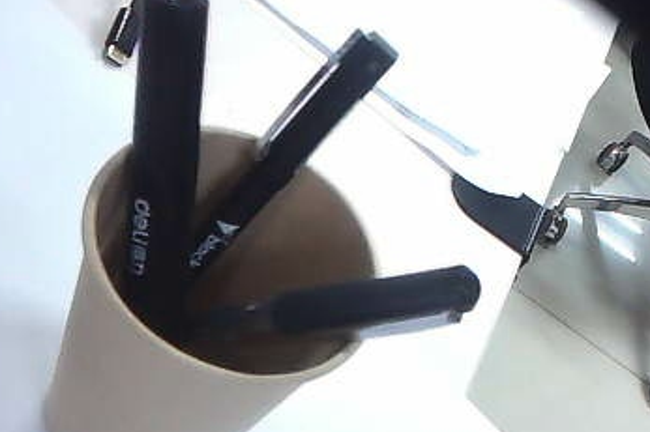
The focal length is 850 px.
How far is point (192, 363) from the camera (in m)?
0.180
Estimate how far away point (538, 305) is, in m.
1.517
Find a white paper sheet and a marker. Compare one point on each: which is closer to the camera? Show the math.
White paper sheet: at (499, 66), depth: about 50.8 cm
Marker: at (167, 137), depth: about 19.6 cm
Compare the depths: 19.6 < 50.8
Answer: marker
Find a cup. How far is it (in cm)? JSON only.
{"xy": [141, 412], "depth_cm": 20.2}
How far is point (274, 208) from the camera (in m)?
0.235
